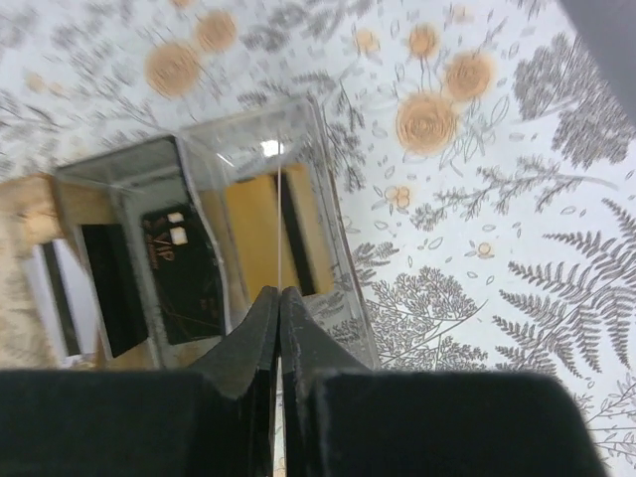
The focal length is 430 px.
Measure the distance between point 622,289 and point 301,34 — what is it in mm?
275

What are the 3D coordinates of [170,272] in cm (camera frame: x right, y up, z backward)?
(-10.5, -2.4, -29.6)

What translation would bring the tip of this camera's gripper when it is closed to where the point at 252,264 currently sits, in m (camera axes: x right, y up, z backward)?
(-0.030, 0.002, -0.136)

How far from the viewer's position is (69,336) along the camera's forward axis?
30.6 centimetres

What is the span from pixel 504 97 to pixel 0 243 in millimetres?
379

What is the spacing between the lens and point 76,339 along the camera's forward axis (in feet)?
1.00

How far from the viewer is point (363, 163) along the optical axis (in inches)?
11.82

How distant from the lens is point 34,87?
30.4 cm

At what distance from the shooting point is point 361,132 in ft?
0.98

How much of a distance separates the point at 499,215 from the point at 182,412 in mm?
300

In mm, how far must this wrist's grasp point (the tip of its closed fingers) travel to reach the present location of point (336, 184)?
165

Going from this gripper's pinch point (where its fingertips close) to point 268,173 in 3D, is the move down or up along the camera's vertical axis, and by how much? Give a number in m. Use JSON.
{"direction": "up", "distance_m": 0.065}

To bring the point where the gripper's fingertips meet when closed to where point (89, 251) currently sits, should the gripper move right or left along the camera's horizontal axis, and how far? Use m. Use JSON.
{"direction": "left", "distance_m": 0.128}

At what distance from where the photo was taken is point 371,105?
0.982 ft

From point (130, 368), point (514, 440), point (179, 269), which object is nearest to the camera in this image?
point (514, 440)

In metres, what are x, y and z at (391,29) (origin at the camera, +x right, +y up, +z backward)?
(0.049, 0.142, -0.298)

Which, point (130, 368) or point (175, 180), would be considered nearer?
point (130, 368)

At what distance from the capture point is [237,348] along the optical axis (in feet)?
0.29

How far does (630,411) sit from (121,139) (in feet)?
1.30

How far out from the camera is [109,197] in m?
0.29

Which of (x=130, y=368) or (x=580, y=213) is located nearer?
(x=130, y=368)

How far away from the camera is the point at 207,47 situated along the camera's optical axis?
0.987ft

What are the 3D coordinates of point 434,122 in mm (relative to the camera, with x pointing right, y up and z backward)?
(78, 78, -299)

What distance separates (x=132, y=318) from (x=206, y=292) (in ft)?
0.17

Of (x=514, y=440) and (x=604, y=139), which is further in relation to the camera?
(x=604, y=139)

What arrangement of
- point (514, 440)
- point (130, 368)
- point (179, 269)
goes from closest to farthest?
point (514, 440), point (130, 368), point (179, 269)
